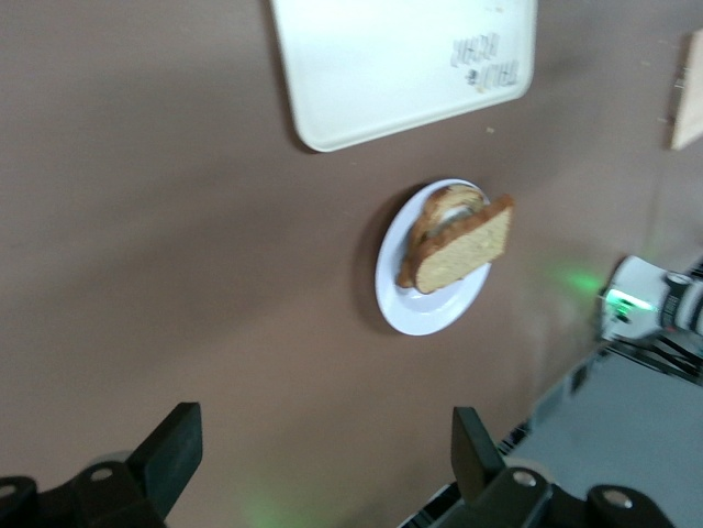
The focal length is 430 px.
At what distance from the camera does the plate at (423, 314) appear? 60.6 centimetres.
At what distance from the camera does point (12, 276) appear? 33.6 centimetres.
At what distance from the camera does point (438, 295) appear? 62.1 centimetres.
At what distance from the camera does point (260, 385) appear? 51.1 centimetres.
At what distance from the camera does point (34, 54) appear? 30.4 centimetres.
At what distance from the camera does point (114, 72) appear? 33.4 centimetres.
